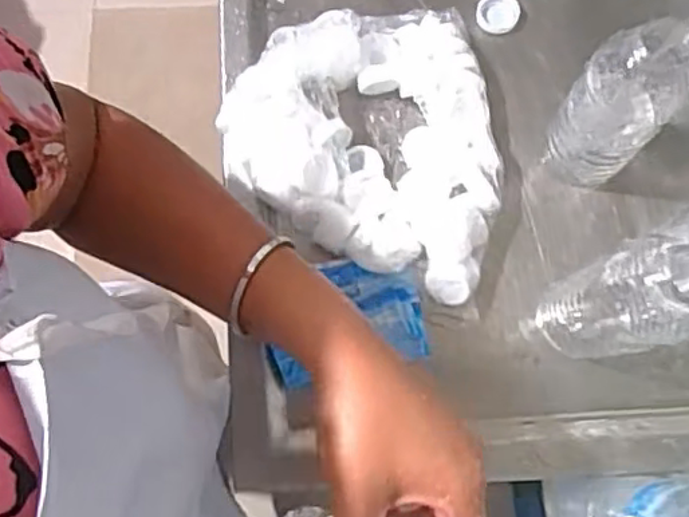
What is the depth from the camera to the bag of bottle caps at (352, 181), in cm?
55.2
